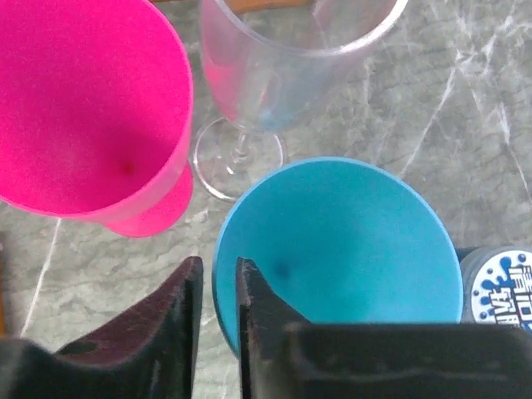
[request] If only the left half of the picture were blacked out, would the round blue-and-white lid be mostly blacked out too?
[reply] no
[request] Measured horizontally, which side edge of the photo is a shorter distance from the round blue-and-white lid: right or left?
[reply] right
